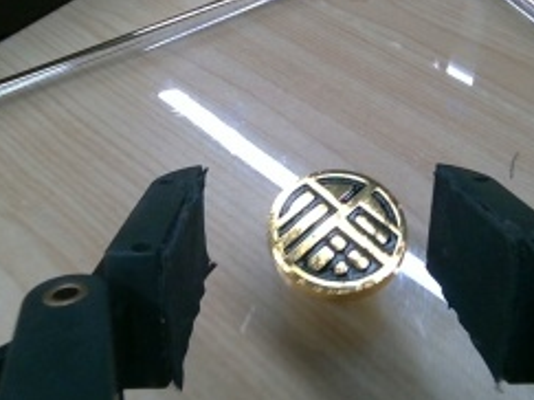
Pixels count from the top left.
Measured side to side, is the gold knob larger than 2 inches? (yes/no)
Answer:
no
